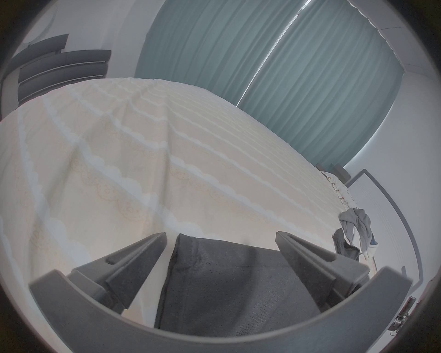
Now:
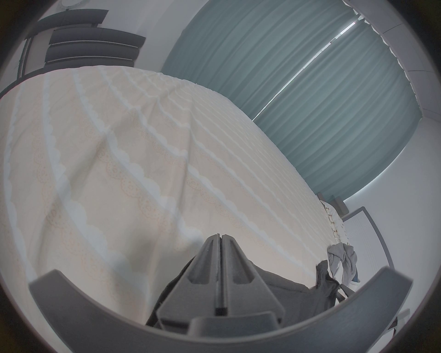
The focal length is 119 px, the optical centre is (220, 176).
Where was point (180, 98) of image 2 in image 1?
[154, 95]
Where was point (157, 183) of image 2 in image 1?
[136, 181]
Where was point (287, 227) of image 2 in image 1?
[294, 202]
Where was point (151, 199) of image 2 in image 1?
[132, 199]
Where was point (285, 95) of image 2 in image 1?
[263, 74]
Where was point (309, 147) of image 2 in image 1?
[298, 121]
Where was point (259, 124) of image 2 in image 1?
[244, 108]
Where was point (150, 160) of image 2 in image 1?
[127, 159]
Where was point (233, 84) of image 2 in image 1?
[209, 74]
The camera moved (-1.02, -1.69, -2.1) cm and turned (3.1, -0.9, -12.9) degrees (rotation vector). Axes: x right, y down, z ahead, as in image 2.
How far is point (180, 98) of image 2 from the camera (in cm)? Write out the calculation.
Match in image 1: (154, 95)
Lens distortion: too large to triangulate
Depth by eye ≈ 33.1 cm
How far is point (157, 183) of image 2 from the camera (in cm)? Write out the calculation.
Match in image 1: (136, 181)
Lens distortion: too large to triangulate
Depth by eye ≈ 13.3 cm
